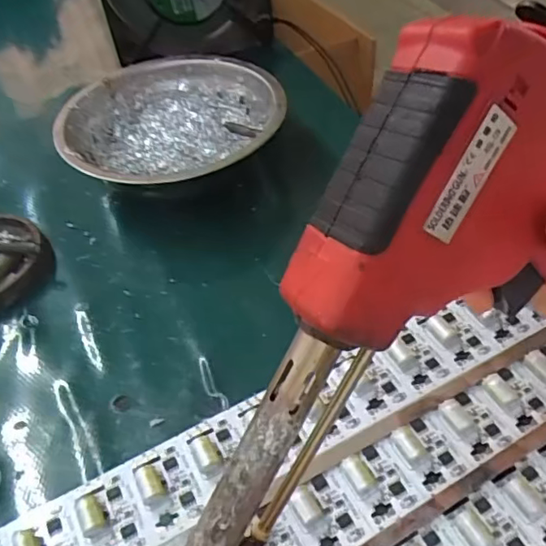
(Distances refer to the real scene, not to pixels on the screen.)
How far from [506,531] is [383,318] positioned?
0.351ft

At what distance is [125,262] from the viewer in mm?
296

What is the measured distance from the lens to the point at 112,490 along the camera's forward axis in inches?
8.26

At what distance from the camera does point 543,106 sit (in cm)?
13.7

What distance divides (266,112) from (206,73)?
0.189 ft

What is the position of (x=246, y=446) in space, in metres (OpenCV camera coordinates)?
(-0.007, 0.047, 0.153)

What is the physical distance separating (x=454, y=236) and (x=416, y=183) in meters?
0.022

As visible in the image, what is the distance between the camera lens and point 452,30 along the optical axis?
0.125m

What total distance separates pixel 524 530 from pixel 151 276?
197 millimetres

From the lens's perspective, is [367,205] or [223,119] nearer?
[367,205]

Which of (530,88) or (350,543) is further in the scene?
(350,543)

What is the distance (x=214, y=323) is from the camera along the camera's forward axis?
0.874 ft

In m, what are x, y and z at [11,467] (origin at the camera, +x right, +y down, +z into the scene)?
(-0.103, 0.077, 0.222)

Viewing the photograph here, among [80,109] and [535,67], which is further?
[80,109]

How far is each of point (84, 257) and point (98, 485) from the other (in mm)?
130

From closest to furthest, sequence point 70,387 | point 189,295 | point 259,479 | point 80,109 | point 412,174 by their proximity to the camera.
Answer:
point 412,174, point 259,479, point 70,387, point 189,295, point 80,109

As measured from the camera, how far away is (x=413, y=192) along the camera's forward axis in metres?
0.128

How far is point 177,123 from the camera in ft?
1.133

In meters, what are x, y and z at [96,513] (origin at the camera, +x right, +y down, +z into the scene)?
(-0.062, 0.085, 0.198)

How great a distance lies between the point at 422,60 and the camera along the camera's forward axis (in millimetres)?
130

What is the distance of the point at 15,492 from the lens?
0.214 m

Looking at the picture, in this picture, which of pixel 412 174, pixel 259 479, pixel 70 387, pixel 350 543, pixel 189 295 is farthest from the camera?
pixel 189 295

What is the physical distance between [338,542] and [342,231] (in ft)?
0.385
